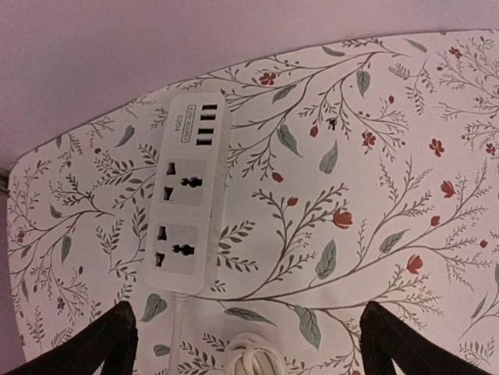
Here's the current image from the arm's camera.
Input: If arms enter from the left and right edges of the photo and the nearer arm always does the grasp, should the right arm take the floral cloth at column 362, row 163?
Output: yes
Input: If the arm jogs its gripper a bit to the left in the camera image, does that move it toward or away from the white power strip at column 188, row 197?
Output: toward
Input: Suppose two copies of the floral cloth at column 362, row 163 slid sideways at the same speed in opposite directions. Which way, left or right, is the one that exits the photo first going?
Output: right
